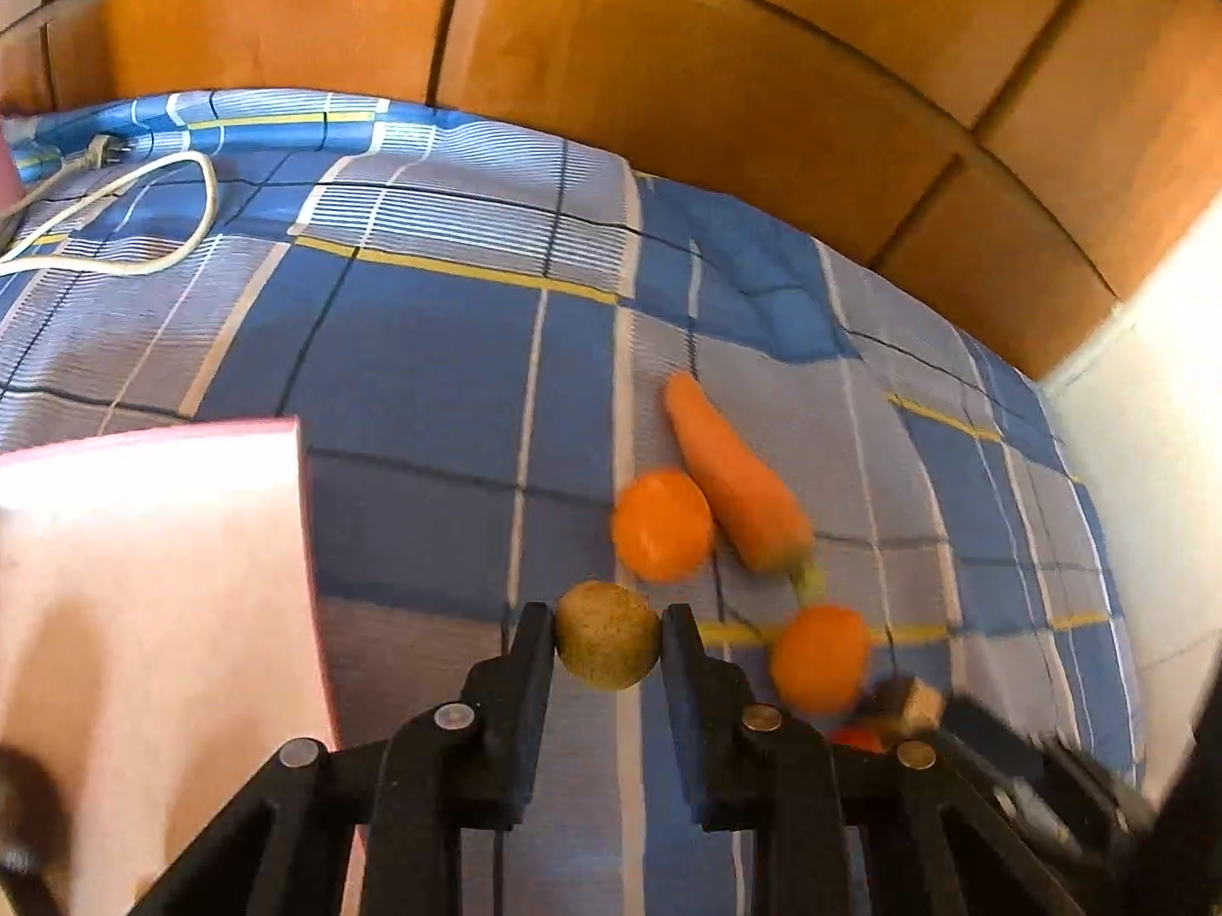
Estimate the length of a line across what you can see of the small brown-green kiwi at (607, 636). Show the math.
Real span ≈ 2.6 cm
Edge pixels: (607, 581), (607, 691)
Span in the image = 691 - 581 = 110 px
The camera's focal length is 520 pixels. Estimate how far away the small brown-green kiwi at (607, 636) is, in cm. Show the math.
Distance from the camera = focal length · real span / span in the image = 520 · 2.6 / 110 = 12.3 cm
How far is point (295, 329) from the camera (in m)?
0.178
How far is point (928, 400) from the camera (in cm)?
30.9
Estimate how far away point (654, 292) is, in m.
0.251
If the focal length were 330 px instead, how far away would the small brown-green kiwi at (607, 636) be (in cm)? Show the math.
Distance from the camera = focal length · real span / span in the image = 330 · 2.6 / 110 = 7.8 cm
